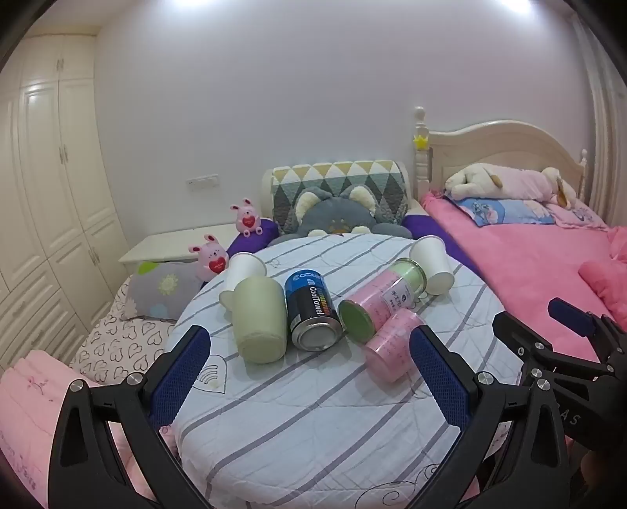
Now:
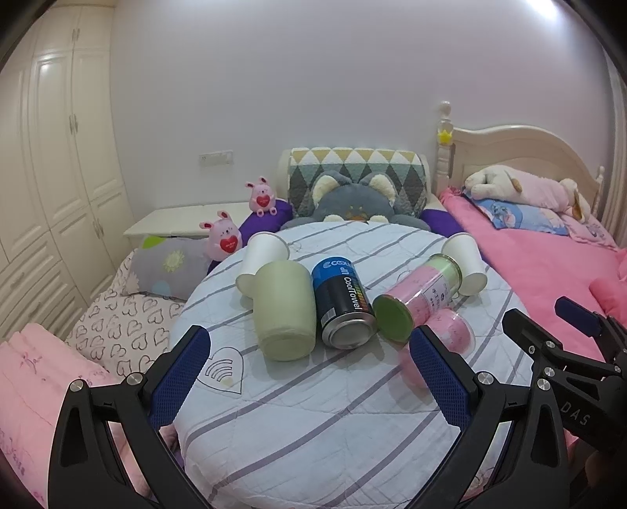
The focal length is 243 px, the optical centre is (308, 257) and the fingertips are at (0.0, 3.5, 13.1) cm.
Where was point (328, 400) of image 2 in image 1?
[299, 396]
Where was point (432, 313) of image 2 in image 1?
[392, 313]
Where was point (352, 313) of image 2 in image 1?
[315, 318]
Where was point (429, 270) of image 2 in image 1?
[390, 274]
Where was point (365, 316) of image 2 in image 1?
[327, 320]
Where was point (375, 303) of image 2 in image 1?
[339, 308]
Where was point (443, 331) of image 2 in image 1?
[400, 328]
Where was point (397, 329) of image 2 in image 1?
[361, 330]
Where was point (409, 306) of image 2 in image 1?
[368, 309]
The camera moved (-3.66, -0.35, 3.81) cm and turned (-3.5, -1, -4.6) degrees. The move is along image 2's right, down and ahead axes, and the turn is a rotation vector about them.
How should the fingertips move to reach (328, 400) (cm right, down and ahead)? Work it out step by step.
Match in image 1: (299, 396)
Lens distortion: too large to triangulate
Estimated depth ≈ 20.8 cm
Right of the camera ≈ 2.0 cm
Down from the camera ≈ 14.1 cm
Offset = (right, down, depth) - fingertips = (2.0, 14.1, 20.8) - (0.0, 3.5, 13.1) = (2.0, 10.6, 7.7) cm
Between the fingers? no
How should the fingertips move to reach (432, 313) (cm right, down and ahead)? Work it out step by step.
Match in image 1: (392, 313)
Lens distortion: too large to triangulate
Estimated depth ≈ 24.7 cm
Right of the camera ≈ 14.3 cm
Down from the camera ≈ 6.3 cm
Offset = (right, down, depth) - fingertips = (14.3, 6.3, 24.7) - (0.0, 3.5, 13.1) = (14.3, 2.8, 11.6) cm
Between the fingers? no
